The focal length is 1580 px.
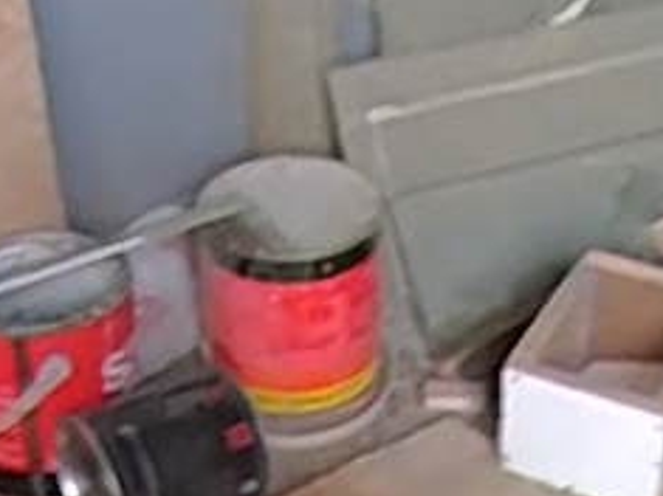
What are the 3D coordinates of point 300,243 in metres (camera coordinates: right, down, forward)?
(-0.025, -0.003, 1.235)

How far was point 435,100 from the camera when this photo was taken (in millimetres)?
1401

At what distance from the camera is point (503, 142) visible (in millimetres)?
1407

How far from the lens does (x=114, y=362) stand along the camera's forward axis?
1.157 meters

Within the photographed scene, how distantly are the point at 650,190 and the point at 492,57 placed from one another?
0.597 feet

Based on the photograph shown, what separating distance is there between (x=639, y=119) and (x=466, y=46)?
6.57 inches

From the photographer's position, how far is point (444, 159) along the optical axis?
138.2 cm

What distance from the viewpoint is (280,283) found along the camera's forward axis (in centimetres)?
123.1

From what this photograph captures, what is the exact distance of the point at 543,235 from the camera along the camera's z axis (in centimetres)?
140.3

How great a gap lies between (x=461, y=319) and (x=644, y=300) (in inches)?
7.55

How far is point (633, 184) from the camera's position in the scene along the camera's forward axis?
143.6cm

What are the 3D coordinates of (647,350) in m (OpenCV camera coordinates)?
(0.237, 0.078, 1.223)

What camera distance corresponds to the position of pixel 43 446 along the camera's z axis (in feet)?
3.817

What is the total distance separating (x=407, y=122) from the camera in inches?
54.42

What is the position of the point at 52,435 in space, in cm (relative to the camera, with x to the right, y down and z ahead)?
(-20.8, 14.0, 116.2)

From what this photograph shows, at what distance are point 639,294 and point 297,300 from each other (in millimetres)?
258
